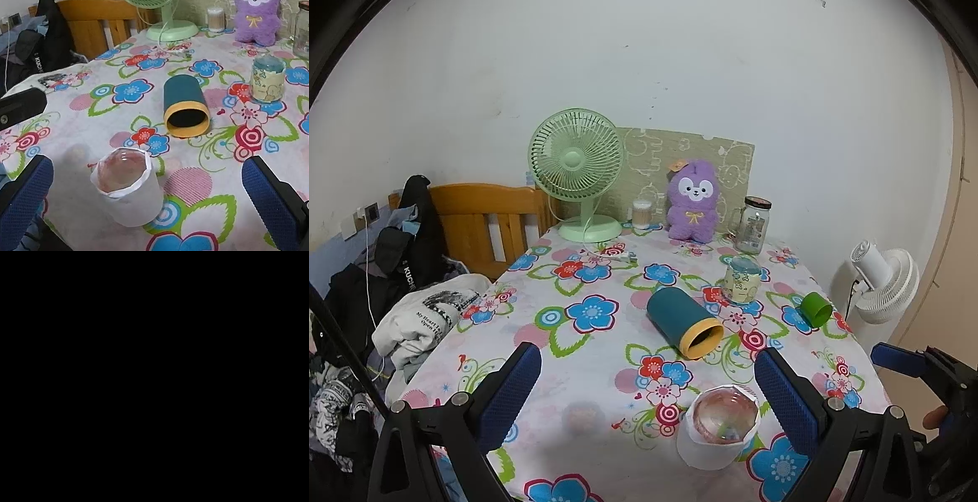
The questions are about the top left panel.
Given the worktop at x=222, y=209 and the spot at pixel x=288, y=212, the farther one from the lens is the worktop at x=222, y=209.
Given the spot at pixel x=20, y=67 and the spot at pixel x=88, y=88, the farther one from the lens is the spot at pixel x=20, y=67.
Given the spot at pixel x=17, y=61 and the spot at pixel x=290, y=64, the farther one from the lens is the spot at pixel x=17, y=61.
Given the spot at pixel x=87, y=41 and the spot at pixel x=171, y=234, the farther one from the lens is the spot at pixel x=87, y=41.
